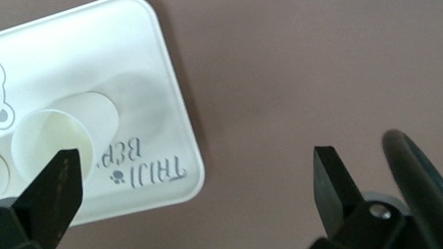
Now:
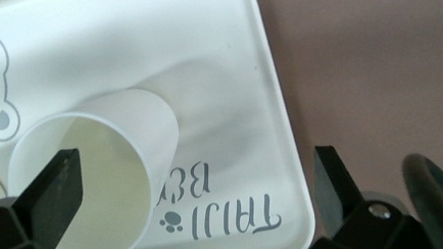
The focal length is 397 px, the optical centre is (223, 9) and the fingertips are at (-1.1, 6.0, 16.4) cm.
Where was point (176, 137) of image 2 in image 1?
[117, 122]
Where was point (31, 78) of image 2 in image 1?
[21, 86]
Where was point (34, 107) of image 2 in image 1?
[24, 106]
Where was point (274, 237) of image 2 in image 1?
[181, 183]
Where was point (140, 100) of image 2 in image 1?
[93, 100]
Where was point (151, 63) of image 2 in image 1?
[99, 75]
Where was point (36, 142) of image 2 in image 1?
[26, 129]
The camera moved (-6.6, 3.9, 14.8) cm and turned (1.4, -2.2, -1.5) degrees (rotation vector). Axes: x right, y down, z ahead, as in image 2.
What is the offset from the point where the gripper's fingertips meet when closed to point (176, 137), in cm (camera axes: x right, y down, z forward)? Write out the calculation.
Match in image 1: (117, 122)
Lens distortion: small
With the camera's turn undone = (117, 122) rotated by (-1.4, 2.2, 1.5) degrees = (129, 129)
Shift in x = 129 - 176 = -47 px
Pixels from centre = 129 - 223 = -94 px
Depth = (focal length * move right - pixels from centre * move ahead) / shift = (397 * (-6.6) - (-94) * 14.8) / (-47) = (-2620.2 - (-1391.2)) / (-47) = -1229 / (-47) = 26.1 cm
Right of the camera = (x - centre x) * depth / focal length = (176 - 223) * 26.1 / 397 = -3.1 cm
Down from the camera = (y - centre y) * depth / focal length = (137 - 9) * 26.1 / 397 = 8.4 cm
Offset = (right, down, depth) - fingertips = (-3.1, 8.4, 26.1) - (-1.1, 6.0, 16.4) = (-2.0, 2.4, 9.7) cm
Would closing now pinch that exact spot? no
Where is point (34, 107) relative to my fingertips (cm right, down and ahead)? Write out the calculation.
Match in image 1: (24, 106)
Lens distortion: small
With the camera's turn undone = (24, 106) rotated by (-1.4, 2.2, 1.5) degrees = (39, 109)
Shift in x = 39 - 34 = 5 px, too small to triangulate
Estimated depth: about 28.2 cm
Right of the camera: about -13.6 cm
Down from the camera: about 7.0 cm
Offset = (right, down, depth) - fingertips = (-13.6, 7.0, 28.2) - (-1.1, 6.0, 16.4) = (-12.5, 1.0, 11.8) cm
Would closing now pinch that exact spot? no
